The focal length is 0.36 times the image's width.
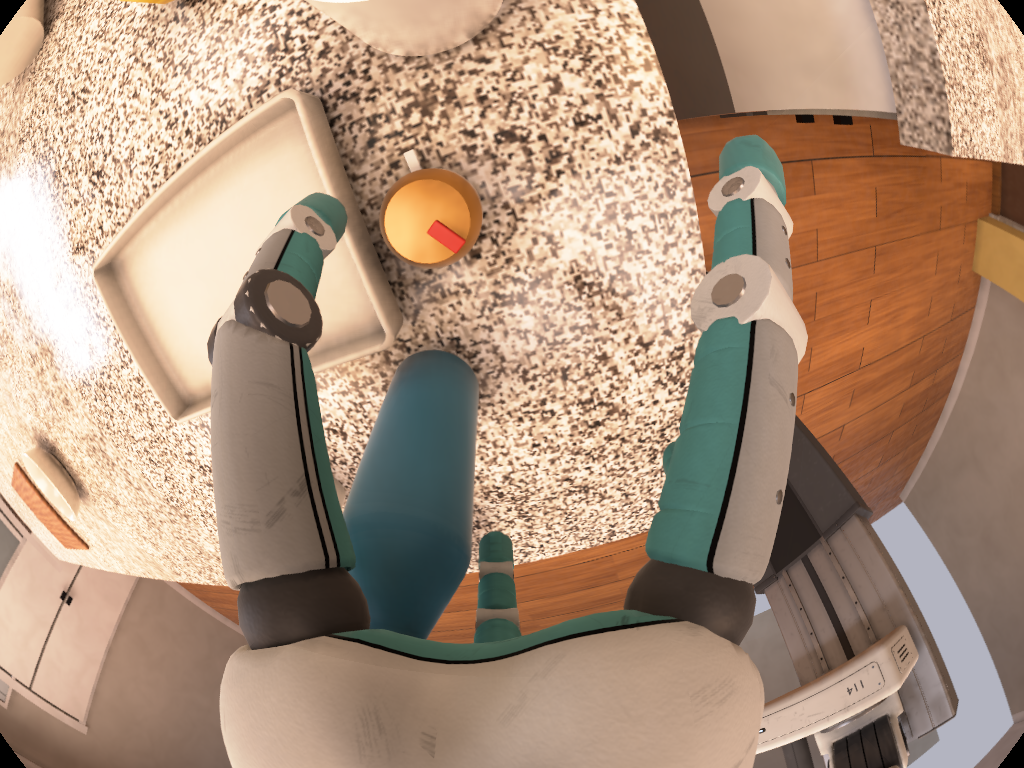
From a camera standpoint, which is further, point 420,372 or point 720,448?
point 420,372

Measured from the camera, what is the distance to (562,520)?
349 mm

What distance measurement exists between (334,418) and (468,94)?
24.3 centimetres

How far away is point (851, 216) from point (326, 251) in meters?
1.841

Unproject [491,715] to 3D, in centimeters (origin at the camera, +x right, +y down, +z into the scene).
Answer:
(-0.2, 3.2, 2.6)

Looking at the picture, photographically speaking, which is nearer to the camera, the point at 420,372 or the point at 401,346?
the point at 420,372

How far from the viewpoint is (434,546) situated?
0.421ft

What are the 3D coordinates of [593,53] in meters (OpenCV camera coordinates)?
(0.044, -0.179, 0.143)

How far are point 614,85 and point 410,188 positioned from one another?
127mm

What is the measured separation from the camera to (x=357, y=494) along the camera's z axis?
0.464ft

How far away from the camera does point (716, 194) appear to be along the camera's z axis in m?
0.071

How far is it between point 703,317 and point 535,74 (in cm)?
18.1

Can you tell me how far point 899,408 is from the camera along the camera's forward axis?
5.309 feet

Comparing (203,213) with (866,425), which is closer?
(203,213)

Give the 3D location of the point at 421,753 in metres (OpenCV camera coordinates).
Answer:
(-0.009, 0.036, 0.023)

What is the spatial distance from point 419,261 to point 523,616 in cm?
309.8

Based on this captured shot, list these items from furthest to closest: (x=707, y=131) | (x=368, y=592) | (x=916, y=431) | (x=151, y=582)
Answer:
(x=151, y=582) > (x=916, y=431) > (x=707, y=131) > (x=368, y=592)

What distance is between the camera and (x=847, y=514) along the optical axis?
476 millimetres

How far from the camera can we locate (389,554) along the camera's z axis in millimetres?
120

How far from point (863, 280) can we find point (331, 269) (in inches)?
79.37

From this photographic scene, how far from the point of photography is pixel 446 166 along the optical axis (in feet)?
0.586

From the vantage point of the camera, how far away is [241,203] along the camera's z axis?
0.171 m

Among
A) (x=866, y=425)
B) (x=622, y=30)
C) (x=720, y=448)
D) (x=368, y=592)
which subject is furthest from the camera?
(x=866, y=425)
